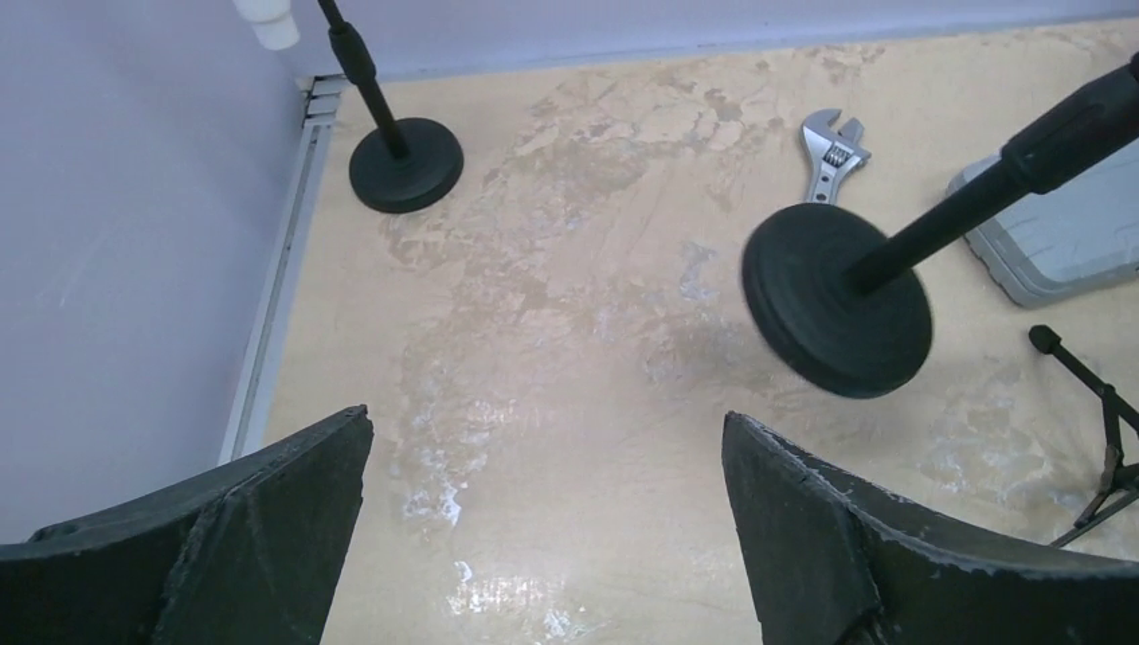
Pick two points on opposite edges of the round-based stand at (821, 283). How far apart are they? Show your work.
Actual size ≈ 10.4 cm
Edge pixels: (770, 218), (901, 385)
Apparent size = sqrt((901 - 770)^2 + (385 - 218)^2) = 212 px
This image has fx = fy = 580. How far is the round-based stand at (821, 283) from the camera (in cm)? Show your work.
Depth = focal length * actual size / apparent size = 580 * 10.4 / 212 = 28.5 cm
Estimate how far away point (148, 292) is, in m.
0.430
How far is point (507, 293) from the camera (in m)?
0.486
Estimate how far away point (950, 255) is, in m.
0.467
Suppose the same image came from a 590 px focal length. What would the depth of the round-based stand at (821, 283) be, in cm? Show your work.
Depth = focal length * actual size / apparent size = 590 * 10.4 / 212 = 28.9 cm
